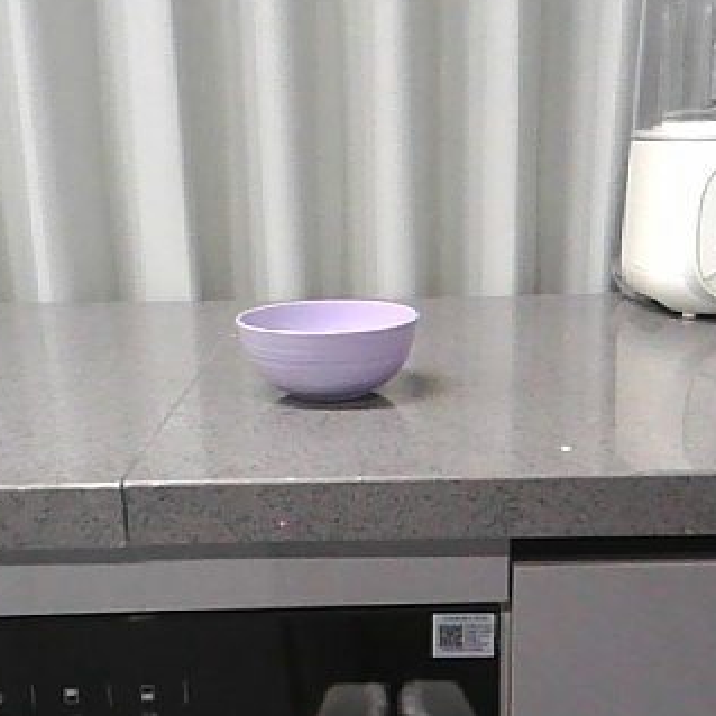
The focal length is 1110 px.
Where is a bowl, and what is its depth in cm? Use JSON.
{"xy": [324, 349], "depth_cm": 75.1}
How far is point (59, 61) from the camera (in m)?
1.173
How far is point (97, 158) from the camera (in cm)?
122.8
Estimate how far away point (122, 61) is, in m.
1.178
